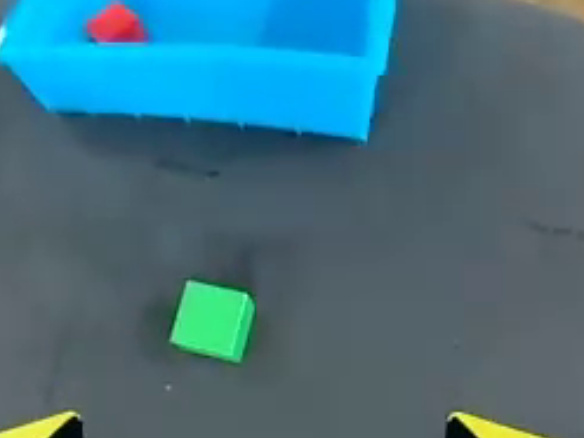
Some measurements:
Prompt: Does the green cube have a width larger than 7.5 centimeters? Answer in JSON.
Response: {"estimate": false}

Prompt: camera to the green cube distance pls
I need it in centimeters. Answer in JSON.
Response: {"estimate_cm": 21.7}

